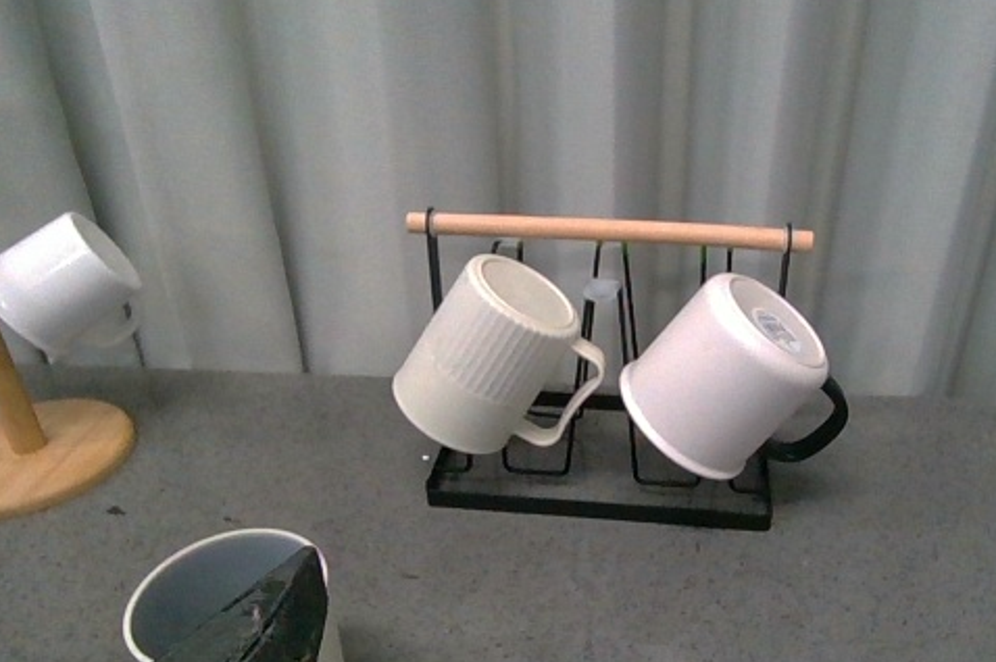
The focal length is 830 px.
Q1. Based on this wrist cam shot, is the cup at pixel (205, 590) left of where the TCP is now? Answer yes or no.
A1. yes

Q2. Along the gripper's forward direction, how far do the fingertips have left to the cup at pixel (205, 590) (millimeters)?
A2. roughly 205 mm

